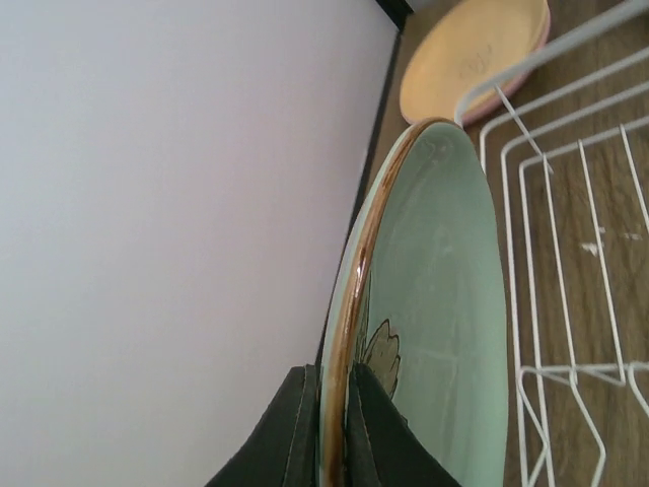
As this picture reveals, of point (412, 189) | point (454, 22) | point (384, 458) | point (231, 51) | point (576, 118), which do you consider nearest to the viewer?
point (384, 458)

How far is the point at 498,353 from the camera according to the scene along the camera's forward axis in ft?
0.734

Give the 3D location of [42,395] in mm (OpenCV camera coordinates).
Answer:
(-244, 126, 334)

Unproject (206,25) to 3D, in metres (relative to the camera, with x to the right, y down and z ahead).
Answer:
(-0.151, -0.273, 0.485)

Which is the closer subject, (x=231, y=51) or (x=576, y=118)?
(x=576, y=118)

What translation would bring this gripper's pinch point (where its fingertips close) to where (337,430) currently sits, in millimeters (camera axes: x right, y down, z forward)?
(1, -1, -23)

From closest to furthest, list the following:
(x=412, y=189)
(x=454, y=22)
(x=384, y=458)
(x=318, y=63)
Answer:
(x=384, y=458) < (x=412, y=189) < (x=454, y=22) < (x=318, y=63)

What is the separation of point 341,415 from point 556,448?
28.4 cm

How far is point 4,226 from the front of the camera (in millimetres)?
332

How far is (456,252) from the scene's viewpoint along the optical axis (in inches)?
7.26

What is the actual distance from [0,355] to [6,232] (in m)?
0.101

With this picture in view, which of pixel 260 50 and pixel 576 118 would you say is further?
pixel 260 50

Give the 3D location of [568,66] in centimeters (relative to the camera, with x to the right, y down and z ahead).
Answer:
(25.1, -18.9, 41.1)

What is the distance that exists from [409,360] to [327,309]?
0.409 metres

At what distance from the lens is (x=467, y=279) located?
0.646ft

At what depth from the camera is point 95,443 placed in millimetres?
355

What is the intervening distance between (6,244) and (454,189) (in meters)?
0.364

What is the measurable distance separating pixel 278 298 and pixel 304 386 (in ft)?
1.411

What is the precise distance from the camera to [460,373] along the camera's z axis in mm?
193

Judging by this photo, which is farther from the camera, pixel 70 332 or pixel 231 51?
pixel 231 51

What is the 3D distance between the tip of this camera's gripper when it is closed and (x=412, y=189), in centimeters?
7.7

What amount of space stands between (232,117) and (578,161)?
1.255 ft

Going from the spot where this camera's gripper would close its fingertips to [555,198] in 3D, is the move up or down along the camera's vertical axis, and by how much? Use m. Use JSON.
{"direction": "up", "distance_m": 0.079}

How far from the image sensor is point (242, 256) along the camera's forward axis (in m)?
0.479

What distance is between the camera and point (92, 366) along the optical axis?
0.361 metres

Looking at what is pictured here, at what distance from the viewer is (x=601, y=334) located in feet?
0.952

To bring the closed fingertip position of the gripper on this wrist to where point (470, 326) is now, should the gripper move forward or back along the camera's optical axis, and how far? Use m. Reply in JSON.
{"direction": "forward", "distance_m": 0.107}
